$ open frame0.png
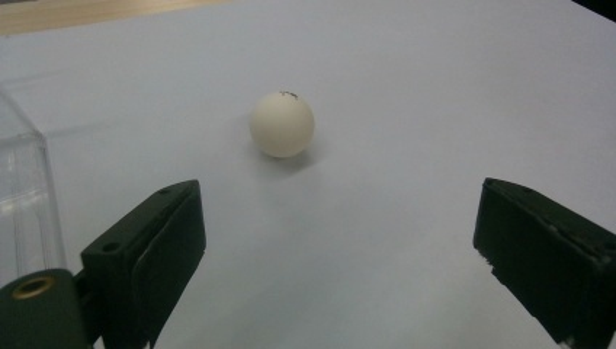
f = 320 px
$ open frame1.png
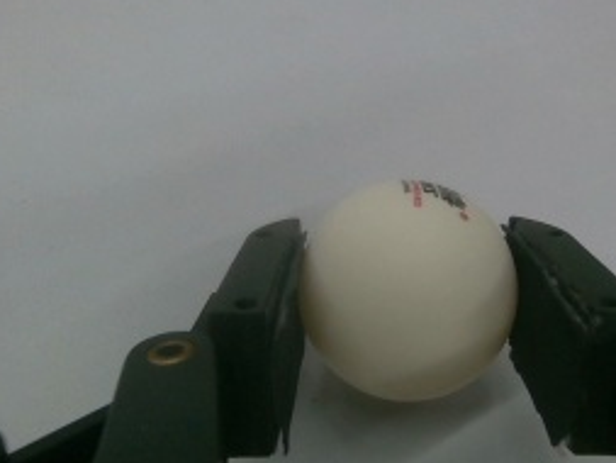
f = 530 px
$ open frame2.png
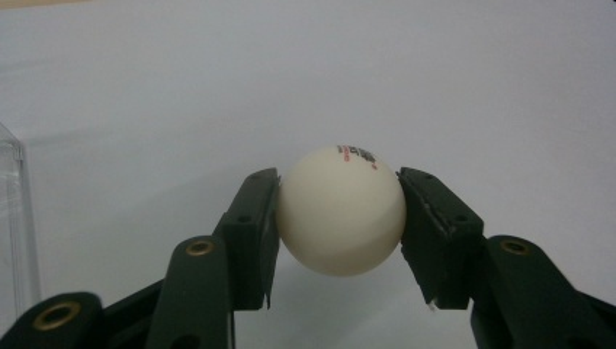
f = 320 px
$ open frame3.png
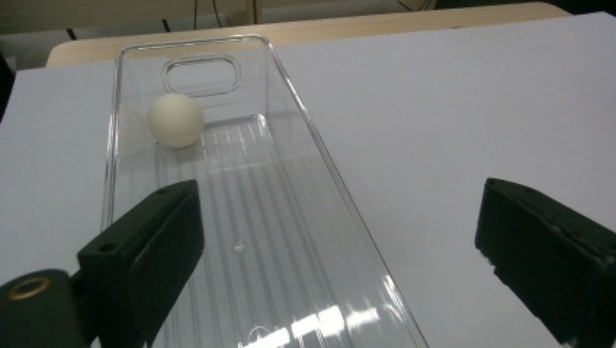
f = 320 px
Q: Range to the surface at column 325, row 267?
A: Roughly 192 millimeters.
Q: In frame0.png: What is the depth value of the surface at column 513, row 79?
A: Roughly 290 millimeters from the viewpoint.
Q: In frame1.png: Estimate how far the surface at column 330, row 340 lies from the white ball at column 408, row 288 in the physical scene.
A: Roughly 16 millimeters in a straight line.
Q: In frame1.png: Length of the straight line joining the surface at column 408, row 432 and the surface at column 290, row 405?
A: About 34 millimeters.
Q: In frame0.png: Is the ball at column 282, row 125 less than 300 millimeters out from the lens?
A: Yes.
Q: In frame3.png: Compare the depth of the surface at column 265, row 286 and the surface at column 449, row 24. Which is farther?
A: The surface at column 449, row 24, it's more distant.
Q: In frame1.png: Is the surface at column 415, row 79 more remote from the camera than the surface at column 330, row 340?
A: Yes.
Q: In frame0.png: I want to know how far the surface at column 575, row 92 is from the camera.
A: Maybe 290 millimeters.
